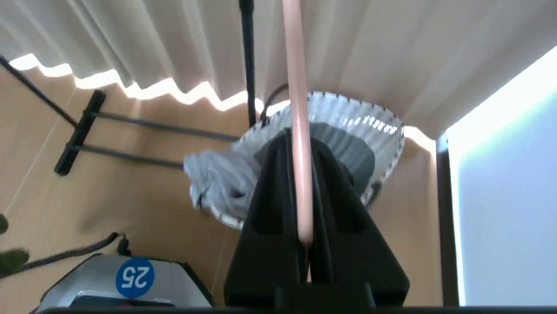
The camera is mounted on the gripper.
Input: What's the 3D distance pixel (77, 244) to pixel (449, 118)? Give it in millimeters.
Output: 1440 millimeters
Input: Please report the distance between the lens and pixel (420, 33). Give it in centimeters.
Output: 79.0 centimeters
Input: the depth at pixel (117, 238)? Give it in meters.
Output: 0.999 meters
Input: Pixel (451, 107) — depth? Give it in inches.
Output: 40.1 inches
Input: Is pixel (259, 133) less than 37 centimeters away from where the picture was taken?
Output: Nope
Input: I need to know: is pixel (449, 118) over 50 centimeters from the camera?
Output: Yep
